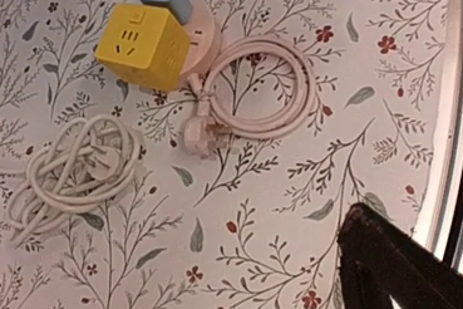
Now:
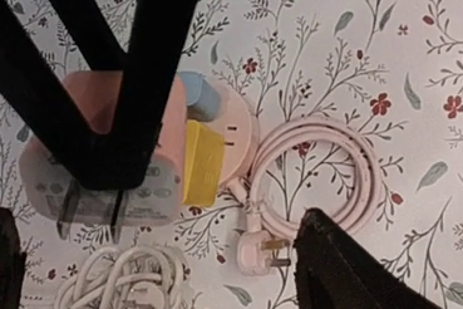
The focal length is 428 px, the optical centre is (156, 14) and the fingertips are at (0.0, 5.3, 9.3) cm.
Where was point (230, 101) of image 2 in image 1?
[200, 11]
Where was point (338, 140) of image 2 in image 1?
[285, 55]
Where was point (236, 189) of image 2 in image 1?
[194, 82]
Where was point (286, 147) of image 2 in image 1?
[241, 55]
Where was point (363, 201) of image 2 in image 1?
[297, 107]
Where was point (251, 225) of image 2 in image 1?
[201, 110]
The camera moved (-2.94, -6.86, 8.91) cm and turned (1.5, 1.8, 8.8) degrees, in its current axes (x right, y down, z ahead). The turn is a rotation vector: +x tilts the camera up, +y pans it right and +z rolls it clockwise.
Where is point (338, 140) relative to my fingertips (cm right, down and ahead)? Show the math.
Same point in image 1: (285, 55)
Lens distortion: too large to triangulate
Estimated depth ≈ 30.4 cm
Right of the camera ≈ 14.1 cm
Down from the camera ≈ 9.8 cm
Offset = (right, down, depth) − fingertips = (14.1, 9.8, 30.4) − (0.0, 5.3, 9.3) = (14.1, 4.5, 21.1) cm
Would closing now pinch that exact spot? no
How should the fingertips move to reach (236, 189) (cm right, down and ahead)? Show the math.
Same point in image 1: (194, 82)
Lens distortion: too large to triangulate
Estimated depth ≈ 31.9 cm
Right of the camera ≈ 6.4 cm
Down from the camera ≈ 13.9 cm
Offset = (right, down, depth) − fingertips = (6.4, 13.9, 31.9) − (0.0, 5.3, 9.3) = (6.4, 8.6, 22.6) cm
Would closing now pinch that exact spot? no
